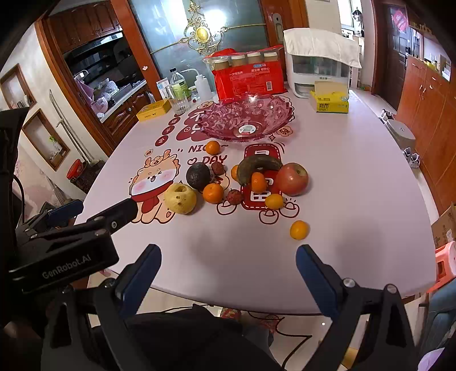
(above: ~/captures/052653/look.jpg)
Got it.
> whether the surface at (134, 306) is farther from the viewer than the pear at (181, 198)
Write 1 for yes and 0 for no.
0
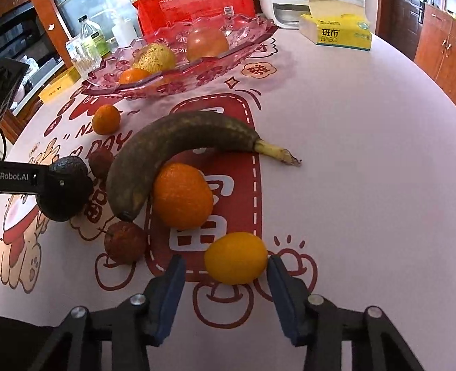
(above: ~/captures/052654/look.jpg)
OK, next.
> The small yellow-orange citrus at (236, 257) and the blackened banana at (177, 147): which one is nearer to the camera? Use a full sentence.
In the comparison between the small yellow-orange citrus at (236, 257) and the blackened banana at (177, 147), the closer to the camera is the small yellow-orange citrus.
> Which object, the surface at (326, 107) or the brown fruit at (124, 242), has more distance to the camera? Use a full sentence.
Of the surface at (326, 107) and the brown fruit at (124, 242), the camera is farther from the surface at (326, 107).
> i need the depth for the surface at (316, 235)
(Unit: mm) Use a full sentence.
The depth of the surface at (316, 235) is 133 mm.
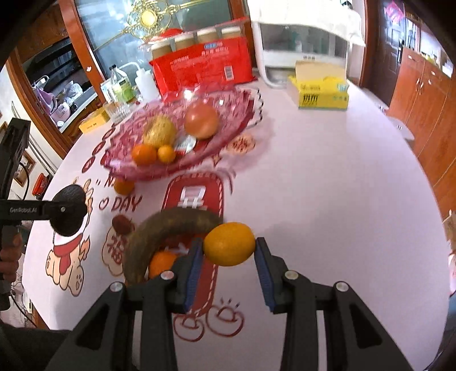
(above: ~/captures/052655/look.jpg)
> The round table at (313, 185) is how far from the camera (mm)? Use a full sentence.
The round table at (313, 185) is at a depth of 228 mm.
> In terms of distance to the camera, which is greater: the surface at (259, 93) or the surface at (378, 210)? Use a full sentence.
In terms of distance to the camera, between the surface at (259, 93) and the surface at (378, 210) the larger belongs to the surface at (259, 93).
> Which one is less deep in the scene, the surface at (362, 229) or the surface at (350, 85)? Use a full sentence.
Of the surface at (362, 229) and the surface at (350, 85), the camera is closer to the surface at (362, 229).
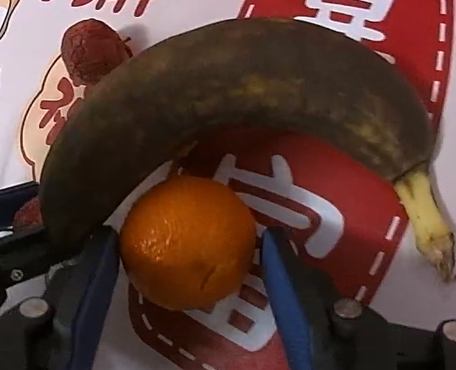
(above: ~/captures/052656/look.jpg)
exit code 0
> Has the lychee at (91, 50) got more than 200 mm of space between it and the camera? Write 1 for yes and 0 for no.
0
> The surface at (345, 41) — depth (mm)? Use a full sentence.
The distance from the camera to the surface at (345, 41) is 107 mm.
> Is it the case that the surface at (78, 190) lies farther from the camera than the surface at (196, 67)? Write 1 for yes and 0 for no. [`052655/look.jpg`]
0
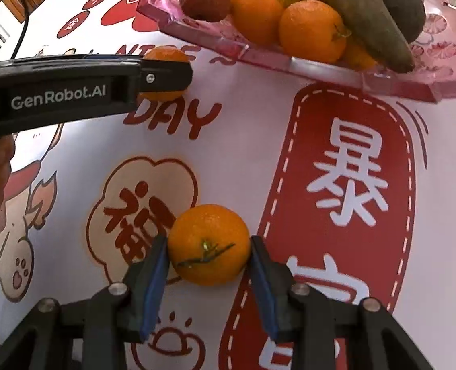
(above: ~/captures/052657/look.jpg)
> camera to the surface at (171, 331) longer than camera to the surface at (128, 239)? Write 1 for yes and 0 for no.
0
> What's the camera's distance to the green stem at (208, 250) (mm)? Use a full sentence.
The green stem at (208, 250) sits 104 mm from the camera.
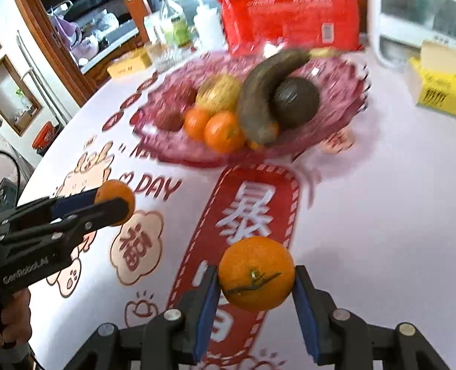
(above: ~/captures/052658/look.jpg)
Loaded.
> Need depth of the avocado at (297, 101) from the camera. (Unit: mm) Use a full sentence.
In camera coordinates, the avocado at (297, 101) has a depth of 215 mm.
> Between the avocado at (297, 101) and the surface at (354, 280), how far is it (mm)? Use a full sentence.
The surface at (354, 280) and the avocado at (297, 101) sit about 180 mm from each other.
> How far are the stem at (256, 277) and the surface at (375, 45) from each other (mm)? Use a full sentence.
Measured in 3D, the distance from the stem at (256, 277) to the surface at (375, 45) is 462 mm.
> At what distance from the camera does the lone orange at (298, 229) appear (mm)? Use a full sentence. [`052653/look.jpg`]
The lone orange at (298, 229) sits 284 mm from the camera.
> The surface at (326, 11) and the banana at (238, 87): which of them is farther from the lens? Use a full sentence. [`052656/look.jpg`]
For the surface at (326, 11) versus the banana at (238, 87), the deeper object is the surface at (326, 11).
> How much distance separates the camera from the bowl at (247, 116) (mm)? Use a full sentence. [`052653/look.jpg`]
Along the camera's viewing axis, the bowl at (247, 116) is 551 mm out.
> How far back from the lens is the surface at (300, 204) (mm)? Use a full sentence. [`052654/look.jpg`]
The estimated depth of the surface at (300, 204) from the camera is 148 mm.
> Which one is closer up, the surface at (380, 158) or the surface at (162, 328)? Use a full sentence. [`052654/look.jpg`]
Out of the surface at (380, 158) and the surface at (162, 328), closest to the camera is the surface at (162, 328).
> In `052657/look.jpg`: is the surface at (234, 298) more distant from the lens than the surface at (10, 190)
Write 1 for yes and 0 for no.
0
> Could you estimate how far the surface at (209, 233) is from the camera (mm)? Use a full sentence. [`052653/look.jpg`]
Along the camera's viewing axis, the surface at (209, 233) is 349 mm out.
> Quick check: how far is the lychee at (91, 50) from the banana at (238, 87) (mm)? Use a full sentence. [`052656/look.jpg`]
From the lychee at (91, 50) to the banana at (238, 87) it is 92 mm.
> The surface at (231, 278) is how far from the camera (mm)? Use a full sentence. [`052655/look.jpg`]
The picture puts the surface at (231, 278) at a depth of 183 mm.
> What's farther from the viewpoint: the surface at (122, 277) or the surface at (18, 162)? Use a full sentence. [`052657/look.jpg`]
As for the surface at (122, 277) and the surface at (18, 162), the farther away is the surface at (18, 162).
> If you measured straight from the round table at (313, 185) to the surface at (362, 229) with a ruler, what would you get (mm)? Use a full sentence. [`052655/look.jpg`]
The distance from the round table at (313, 185) to the surface at (362, 229) is 96 mm.
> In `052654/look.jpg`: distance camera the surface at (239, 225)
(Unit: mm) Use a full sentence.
The estimated depth of the surface at (239, 225) from the camera is 146 mm.
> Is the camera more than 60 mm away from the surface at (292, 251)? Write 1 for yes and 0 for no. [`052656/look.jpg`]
1
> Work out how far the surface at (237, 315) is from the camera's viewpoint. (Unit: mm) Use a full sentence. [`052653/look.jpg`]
Looking through the camera, the surface at (237, 315) is about 805 mm away.
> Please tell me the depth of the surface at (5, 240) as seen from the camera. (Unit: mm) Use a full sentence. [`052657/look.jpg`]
Measured from the camera, the surface at (5, 240) is 150 mm away.
